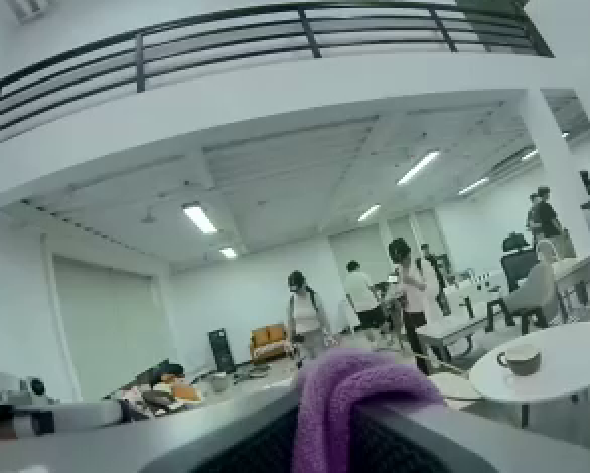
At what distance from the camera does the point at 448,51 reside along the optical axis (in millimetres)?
2770

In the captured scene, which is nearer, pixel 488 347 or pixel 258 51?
pixel 488 347

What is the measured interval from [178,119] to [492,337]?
8.524 ft

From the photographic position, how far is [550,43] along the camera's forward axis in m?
2.711

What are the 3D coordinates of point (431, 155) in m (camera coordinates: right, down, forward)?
(1.802, -1.085, 3.776)

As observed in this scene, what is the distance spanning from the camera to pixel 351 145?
141.03 inches

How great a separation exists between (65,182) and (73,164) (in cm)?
29.9

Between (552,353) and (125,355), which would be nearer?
(552,353)

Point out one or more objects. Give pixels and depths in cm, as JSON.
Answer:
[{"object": "mug", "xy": [520, 361], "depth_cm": 67.7}]

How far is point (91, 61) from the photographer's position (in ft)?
7.810

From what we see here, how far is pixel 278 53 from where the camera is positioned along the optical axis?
2.529 m

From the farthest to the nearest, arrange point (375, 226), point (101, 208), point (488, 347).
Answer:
point (375, 226), point (101, 208), point (488, 347)

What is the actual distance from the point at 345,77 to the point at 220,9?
1.574 metres

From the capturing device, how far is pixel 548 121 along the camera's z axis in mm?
2489

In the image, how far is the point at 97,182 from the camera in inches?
110.92

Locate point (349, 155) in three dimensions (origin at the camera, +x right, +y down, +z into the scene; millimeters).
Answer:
(681, -1032, 3811)

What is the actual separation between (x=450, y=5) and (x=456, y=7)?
3.51 inches

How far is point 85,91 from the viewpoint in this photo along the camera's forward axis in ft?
7.718
